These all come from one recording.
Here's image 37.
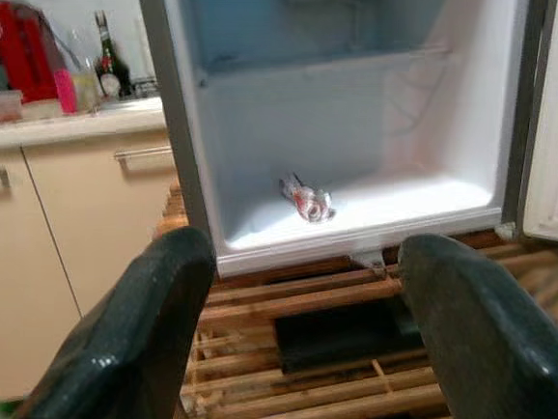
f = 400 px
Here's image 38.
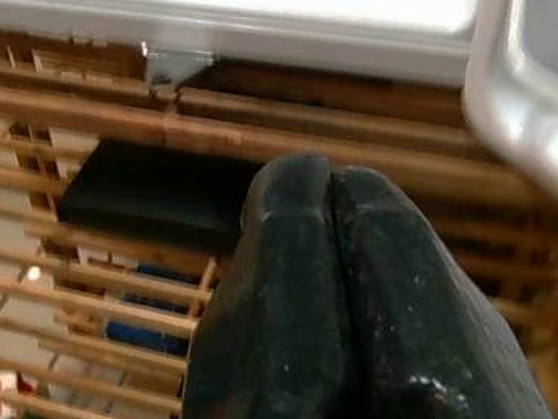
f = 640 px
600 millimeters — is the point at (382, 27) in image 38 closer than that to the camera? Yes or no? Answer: yes
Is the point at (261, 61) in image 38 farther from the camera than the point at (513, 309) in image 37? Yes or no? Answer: yes
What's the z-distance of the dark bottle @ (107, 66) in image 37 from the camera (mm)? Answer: 1109
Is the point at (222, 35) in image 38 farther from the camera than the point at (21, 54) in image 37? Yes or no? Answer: no
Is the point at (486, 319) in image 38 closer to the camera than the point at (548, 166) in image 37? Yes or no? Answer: yes
